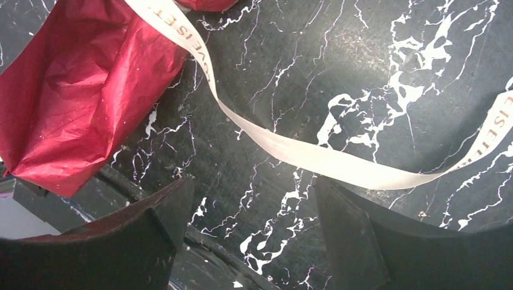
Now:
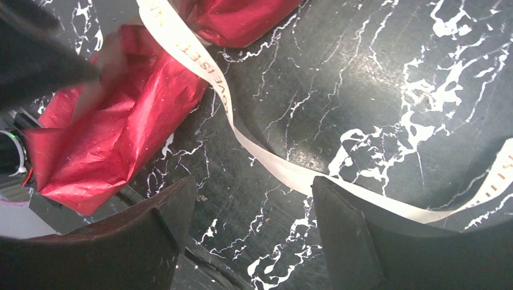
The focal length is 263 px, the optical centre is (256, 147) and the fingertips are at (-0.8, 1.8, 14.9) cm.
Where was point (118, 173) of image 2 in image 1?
[96, 149]
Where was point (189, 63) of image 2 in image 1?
[164, 28]
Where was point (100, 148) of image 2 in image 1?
[76, 126]
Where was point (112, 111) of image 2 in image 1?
[85, 85]
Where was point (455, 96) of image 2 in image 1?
[444, 53]
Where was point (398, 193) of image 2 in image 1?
[389, 158]
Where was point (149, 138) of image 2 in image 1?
[126, 110]
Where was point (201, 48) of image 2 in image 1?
[175, 8]
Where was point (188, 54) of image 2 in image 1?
[162, 18]
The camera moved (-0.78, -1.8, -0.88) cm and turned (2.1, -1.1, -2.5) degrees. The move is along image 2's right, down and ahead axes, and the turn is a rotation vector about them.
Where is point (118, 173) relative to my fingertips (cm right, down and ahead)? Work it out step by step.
Same point in image 1: (96, 149)
Lens distortion: small
Corrected for the turn = (96, 149) rotated by (-2.1, 1.1, 2.5) degrees = (103, 152)
Parallax in y = 152 - 173 = -21 px
Pixels from centre = 152 - 147 = 5 px
Depth = (focal length · move down - pixels from centre · move ahead) / parallax = (263 · (-1.8) - 5 · (-0.88)) / (-21) = (-473.4 - (-4.4)) / (-21) = -469 / (-21) = 22.3 cm
Right of the camera ≈ -11.9 cm
Down from the camera ≈ 2.2 cm
From the fingertips = (right, down, depth) - fingertips = (-11.9, 2.2, 22.3) - (-0.8, 1.8, 14.9) = (-11.1, 0.4, 7.4) cm
Between the fingers? no
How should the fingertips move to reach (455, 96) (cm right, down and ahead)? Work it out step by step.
Same point in image 1: (444, 53)
Lens distortion: small
Corrected for the turn = (444, 53) rotated by (-2.1, 1.1, 2.5) degrees = (453, 71)
Parallax in y = 71 - 96 = -25 px
Pixels from centre = 71 - 147 = -76 px
Depth = (focal length · move down - pixels from centre · move ahead) / parallax = (263 · (-1.8) - (-76) · (-0.88)) / (-25) = (-473.4 - 66.88) / (-25) = -540.28 / (-25) = 21.6 cm
Right of the camera ≈ 16.5 cm
Down from the camera ≈ -4.2 cm
From the fingertips = (right, down, depth) - fingertips = (16.5, -4.2, 21.6) - (-0.8, 1.8, 14.9) = (17.3, -6.0, 6.7) cm
Between the fingers? no
